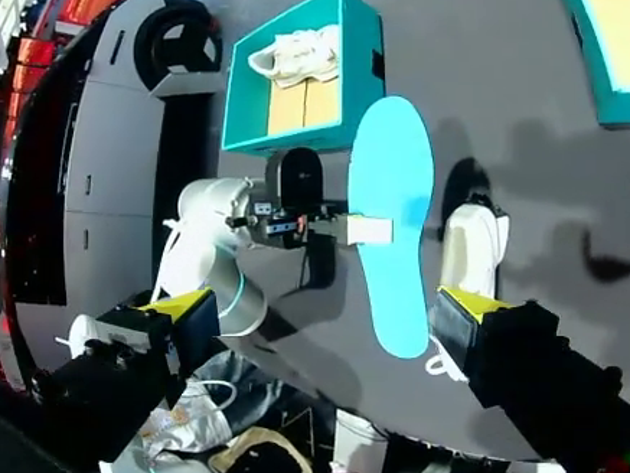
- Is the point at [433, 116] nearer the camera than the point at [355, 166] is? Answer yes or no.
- no
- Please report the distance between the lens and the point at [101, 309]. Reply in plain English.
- The point at [101, 309] appears at a camera distance of 203.4 centimetres.
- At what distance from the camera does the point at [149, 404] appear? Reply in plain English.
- As far as I can tell, the point at [149, 404] is 6.8 centimetres from the camera.
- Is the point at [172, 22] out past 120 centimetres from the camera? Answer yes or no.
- yes
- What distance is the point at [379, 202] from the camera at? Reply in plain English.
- As far as I can tell, the point at [379, 202] is 27.9 centimetres from the camera.
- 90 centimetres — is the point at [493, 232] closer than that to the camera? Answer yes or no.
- yes
